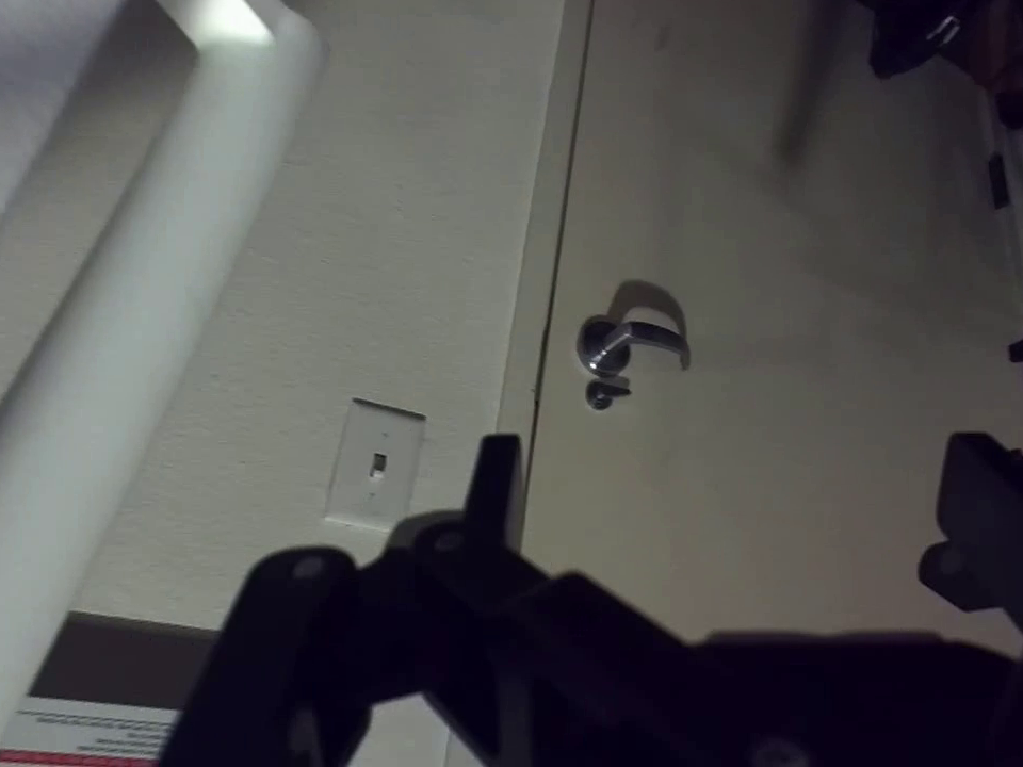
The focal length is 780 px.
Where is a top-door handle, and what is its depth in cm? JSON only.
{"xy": [611, 337], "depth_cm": 92.9}
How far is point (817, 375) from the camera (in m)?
1.165
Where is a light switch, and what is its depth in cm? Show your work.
Position in the image: (384, 429)
Edges: (364, 525), (389, 407)
Size in the image = √((389 − 364)² + (525 − 407)²) = 121 px
True size ≈ 11.8 cm
Depth = focal length × true size ÷ size in the image = 780 × 11.8 ÷ 121 = 76.1 cm
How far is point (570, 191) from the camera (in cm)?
102.1
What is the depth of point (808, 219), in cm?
126.9
